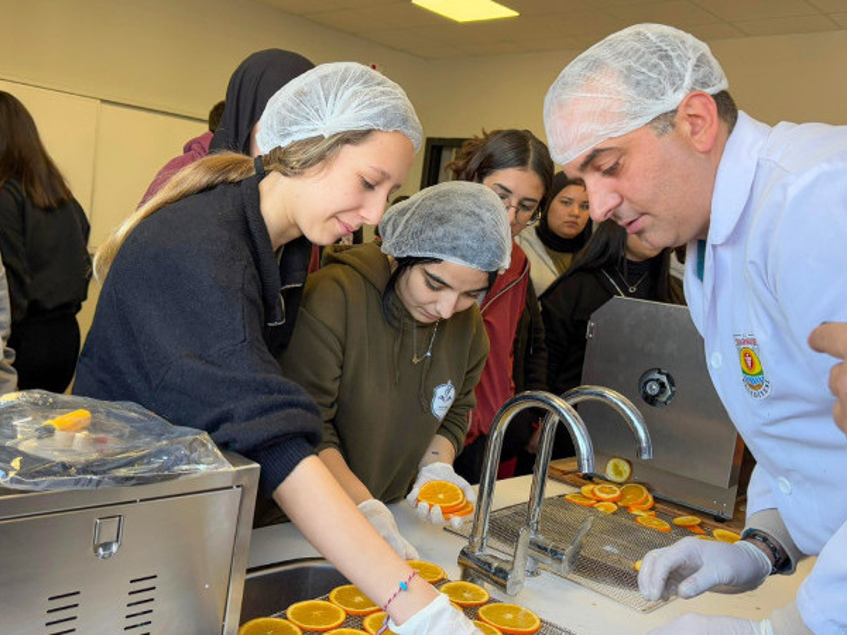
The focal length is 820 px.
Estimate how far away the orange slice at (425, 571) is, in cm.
142.6
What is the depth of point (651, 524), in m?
1.876
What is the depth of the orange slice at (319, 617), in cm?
121.0
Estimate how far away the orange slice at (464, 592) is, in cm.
135.2
